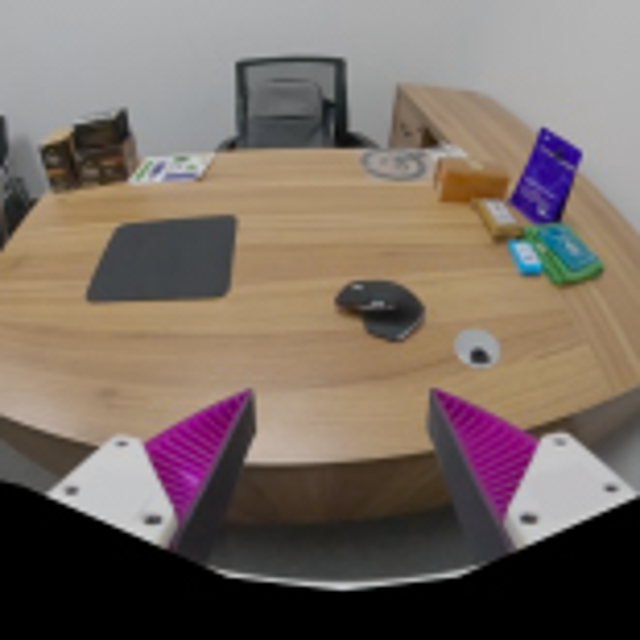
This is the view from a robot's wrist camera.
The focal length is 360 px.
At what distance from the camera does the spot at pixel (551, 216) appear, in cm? 62.3 centimetres
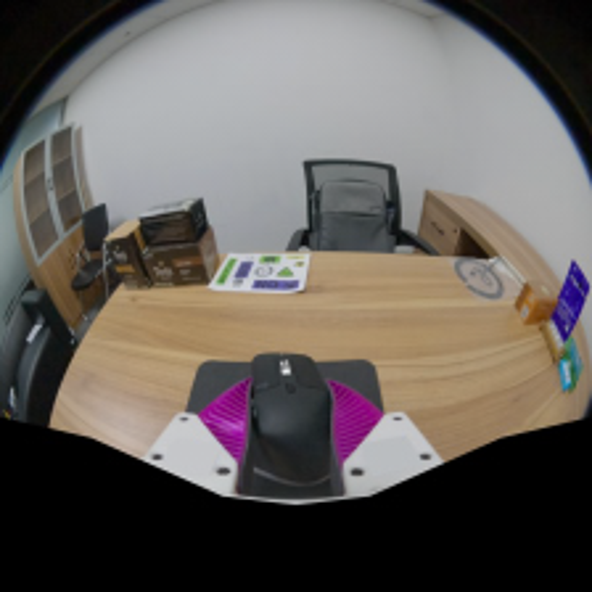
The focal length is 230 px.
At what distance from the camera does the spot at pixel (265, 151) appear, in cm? 129.7 centimetres
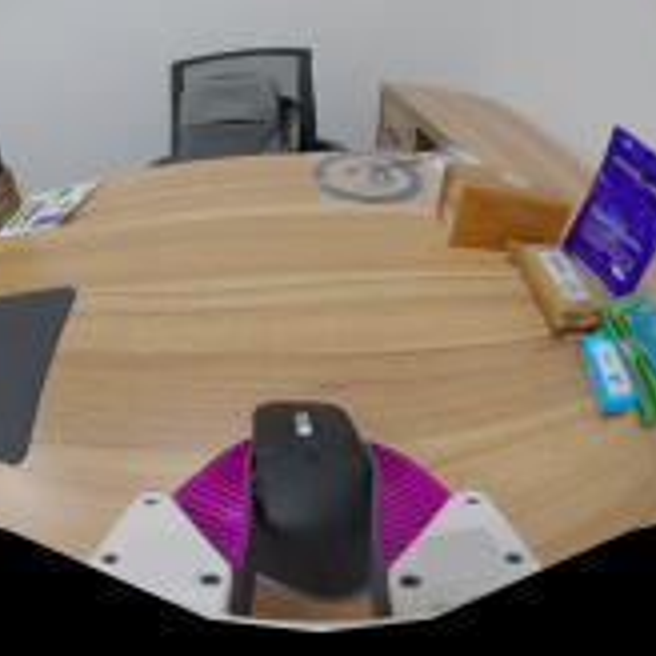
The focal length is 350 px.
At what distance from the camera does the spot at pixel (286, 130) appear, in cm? 82.2 centimetres
